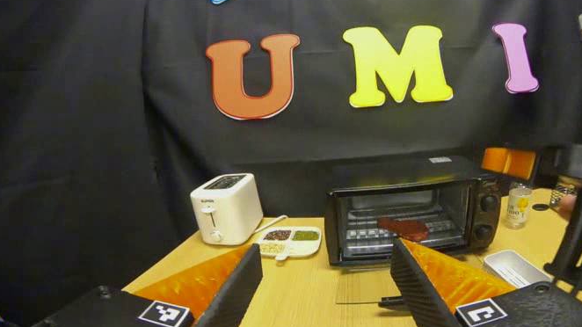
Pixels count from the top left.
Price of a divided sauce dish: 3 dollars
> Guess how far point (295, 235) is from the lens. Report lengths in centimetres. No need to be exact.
68 cm.
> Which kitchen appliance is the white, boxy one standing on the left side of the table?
It is a toaster.
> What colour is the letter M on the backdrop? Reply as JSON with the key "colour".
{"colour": "yellow"}
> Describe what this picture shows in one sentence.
A gripper reaches over a wooden table with a white toaster, a divided dish of small food pieces and a black toaster oven, in front of a black cloth with colourful letters.
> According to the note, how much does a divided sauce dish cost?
A divided sauce dish costs 3 dollars.
